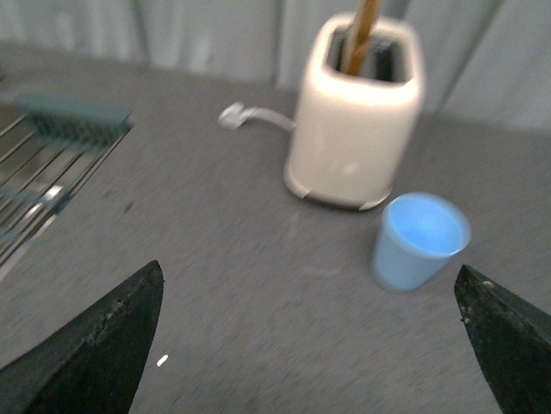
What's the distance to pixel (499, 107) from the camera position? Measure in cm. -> 60.4 cm from the camera.
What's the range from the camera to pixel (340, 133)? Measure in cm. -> Around 36.6 cm.
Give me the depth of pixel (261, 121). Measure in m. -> It's 0.577 m away.
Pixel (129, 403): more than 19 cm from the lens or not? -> no
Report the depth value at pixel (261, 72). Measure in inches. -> Around 26.0 in.
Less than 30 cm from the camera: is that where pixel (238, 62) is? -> no
